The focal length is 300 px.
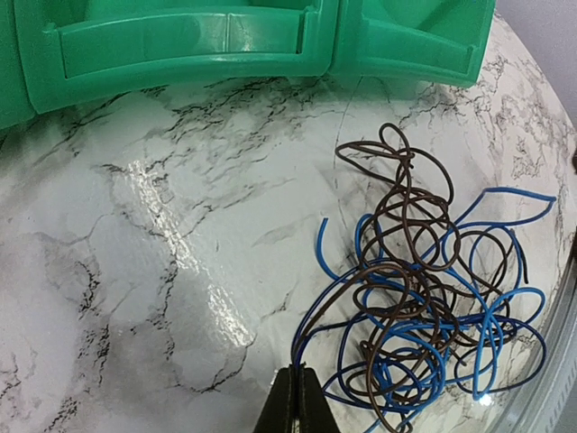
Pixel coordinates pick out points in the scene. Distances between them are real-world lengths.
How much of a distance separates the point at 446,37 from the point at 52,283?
0.259 m

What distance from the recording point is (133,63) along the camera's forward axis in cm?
8.5

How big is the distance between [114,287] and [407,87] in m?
0.202

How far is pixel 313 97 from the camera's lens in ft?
0.496

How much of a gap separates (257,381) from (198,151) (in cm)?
9.8

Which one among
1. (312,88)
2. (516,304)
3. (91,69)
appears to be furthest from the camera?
(516,304)

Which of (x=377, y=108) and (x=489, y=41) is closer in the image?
(x=377, y=108)

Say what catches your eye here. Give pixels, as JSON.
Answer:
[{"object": "cables", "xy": [424, 289]}]

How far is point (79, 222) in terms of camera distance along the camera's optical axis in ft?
0.329

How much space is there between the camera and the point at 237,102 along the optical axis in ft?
0.445

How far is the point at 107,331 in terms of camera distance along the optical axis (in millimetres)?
95

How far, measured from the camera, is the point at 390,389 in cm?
11.5

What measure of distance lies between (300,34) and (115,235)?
10.8cm

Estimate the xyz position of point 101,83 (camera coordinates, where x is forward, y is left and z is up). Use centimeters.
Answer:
(8.3, 6.6, 4.8)

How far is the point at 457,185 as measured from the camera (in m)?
0.175

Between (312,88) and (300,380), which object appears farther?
(312,88)

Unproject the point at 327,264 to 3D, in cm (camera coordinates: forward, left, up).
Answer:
(13.2, -1.5, -1.8)

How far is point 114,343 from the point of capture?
0.312 feet
